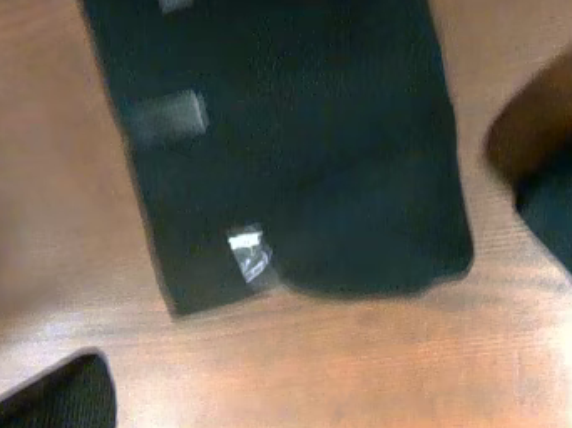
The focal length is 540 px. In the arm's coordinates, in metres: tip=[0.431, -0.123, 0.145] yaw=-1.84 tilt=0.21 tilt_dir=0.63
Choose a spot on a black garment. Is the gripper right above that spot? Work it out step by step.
Black garment: pixel (301, 49)
Spot straight below the gripper: (396, 190)
Offset right in the picture ~ -0.038 m
Offset up in the picture ~ 0.049 m
Picture right, in the arm's axes = (cos(yaw), sin(yaw)) = (cos(-1.84), sin(-1.84)) = (-0.266, -0.964)
Picture up, in the arm's axes = (-sin(yaw), cos(yaw)) = (0.964, -0.266)
Move = offset right * picture right + offset up * picture up = -0.038 * (-0.266, -0.964) + 0.049 * (0.964, -0.266) = (0.057, 0.024) m
New position = tip + move = (0.431, -0.123) + (0.057, 0.024) = (0.488, -0.099) m
Distance to move = sqrt(0.057**2 + 0.024**2) = 0.062 m
Lined up (within 0.02 m)? 0.062 >= 0.02, so no
